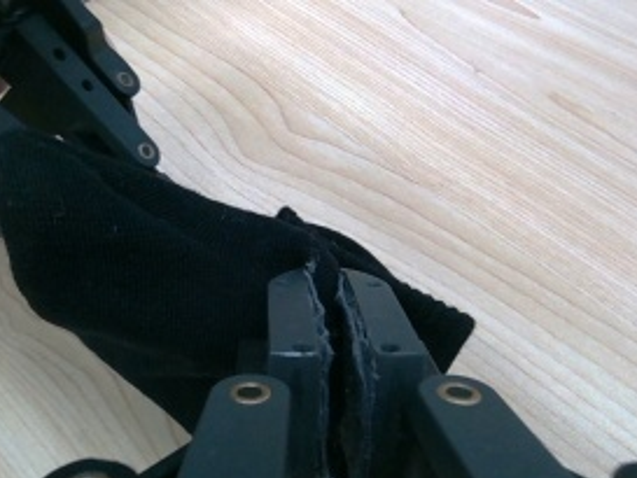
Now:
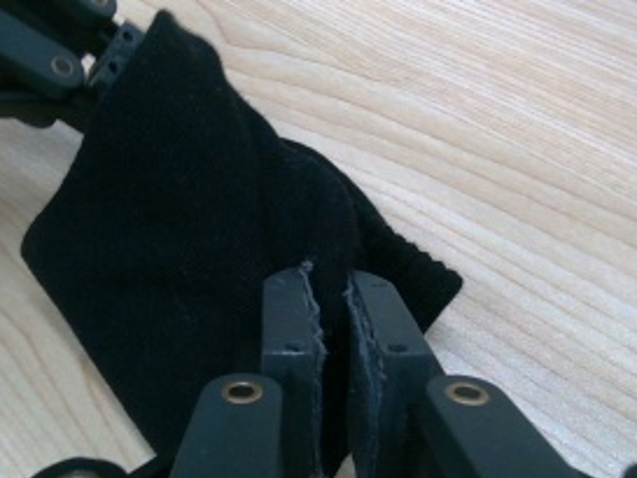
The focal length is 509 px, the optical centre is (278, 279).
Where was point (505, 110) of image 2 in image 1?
[519, 224]
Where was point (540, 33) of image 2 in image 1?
[548, 160]
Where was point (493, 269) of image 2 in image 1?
[507, 359]
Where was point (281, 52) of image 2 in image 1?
[335, 146]
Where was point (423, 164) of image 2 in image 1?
[453, 262]
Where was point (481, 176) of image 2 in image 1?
[499, 278]
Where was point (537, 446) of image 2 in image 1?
on the gripper
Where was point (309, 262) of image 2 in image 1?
moved
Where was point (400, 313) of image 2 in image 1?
on the gripper
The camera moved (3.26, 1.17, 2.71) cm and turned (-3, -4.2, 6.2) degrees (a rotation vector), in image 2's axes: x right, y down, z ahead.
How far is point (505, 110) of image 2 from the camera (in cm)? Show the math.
In image 1: (519, 224)
Lens distortion: small
Without the rotation = (519, 224) rotated by (3, 4.2, -6.2) degrees = (559, 165)
Parallax in y = 165 − 110 = 55 px
Pixels from centre = 165 − 279 = -114 px
Depth = (focal length × move down − pixels from centre × move ahead) ÷ parallax = (509 × 1.17 − (-114) × 2.71) ÷ 55 = (595.53 − (-308.94)) ÷ 55 = 904.47 ÷ 55 = 16.4 cm
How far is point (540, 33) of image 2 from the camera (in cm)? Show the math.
In image 1: (548, 160)
Lens distortion: small
Without the rotation = (548, 160) rotated by (3, 4.2, -6.2) degrees = (585, 93)
Parallax in y = 93 − 33 = 60 px
Pixels from centre = 93 − 279 = -186 px
Depth = (focal length × move down − pixels from centre × move ahead) ÷ parallax = (509 × 1.17 − (-186) × 2.71) ÷ 60 = (595.53 − (-504.06)) ÷ 60 = 1099.59 ÷ 60 = 18.3 cm
